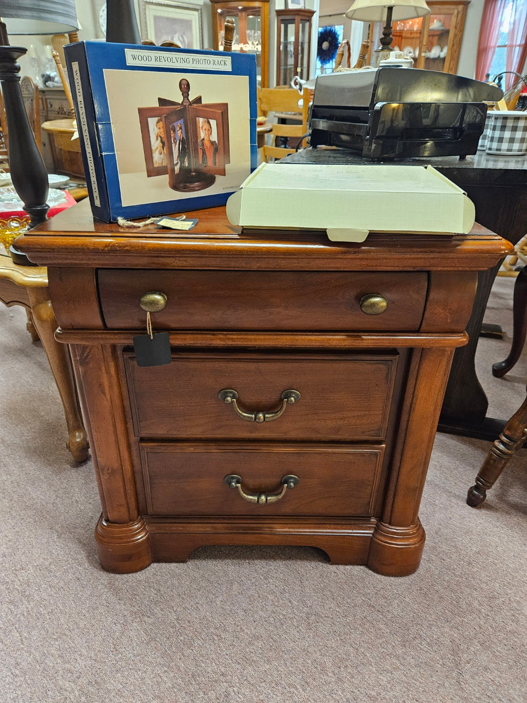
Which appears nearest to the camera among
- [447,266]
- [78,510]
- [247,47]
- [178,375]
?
[447,266]

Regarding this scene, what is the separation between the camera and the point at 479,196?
115cm

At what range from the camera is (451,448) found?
1.36 meters

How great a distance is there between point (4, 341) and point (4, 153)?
1476mm

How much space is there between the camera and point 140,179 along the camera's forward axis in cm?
70

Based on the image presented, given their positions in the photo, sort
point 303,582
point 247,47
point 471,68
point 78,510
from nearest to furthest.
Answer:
point 303,582 → point 78,510 → point 247,47 → point 471,68

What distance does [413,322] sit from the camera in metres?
0.71

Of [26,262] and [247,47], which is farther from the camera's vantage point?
[247,47]

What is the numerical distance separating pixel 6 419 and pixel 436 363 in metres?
1.33

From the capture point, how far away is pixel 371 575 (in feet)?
3.14

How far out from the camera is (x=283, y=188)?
62cm

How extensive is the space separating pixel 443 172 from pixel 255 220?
2.02ft

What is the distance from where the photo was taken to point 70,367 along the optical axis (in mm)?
1188

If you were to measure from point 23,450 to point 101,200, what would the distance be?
36.9 inches

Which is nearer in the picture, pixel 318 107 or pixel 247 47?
pixel 318 107

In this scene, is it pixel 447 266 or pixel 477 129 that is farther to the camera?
pixel 477 129

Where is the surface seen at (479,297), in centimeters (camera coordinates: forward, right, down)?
(121, 57, -14)

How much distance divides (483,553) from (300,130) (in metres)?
2.54

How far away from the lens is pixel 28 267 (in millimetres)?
1058

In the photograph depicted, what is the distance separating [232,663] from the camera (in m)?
0.81

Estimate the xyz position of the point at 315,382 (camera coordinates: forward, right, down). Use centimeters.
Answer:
(79, 9, 5)

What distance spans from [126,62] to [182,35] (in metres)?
5.50

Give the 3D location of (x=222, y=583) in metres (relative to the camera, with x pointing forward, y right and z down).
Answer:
(0.94, -0.08, 0.48)
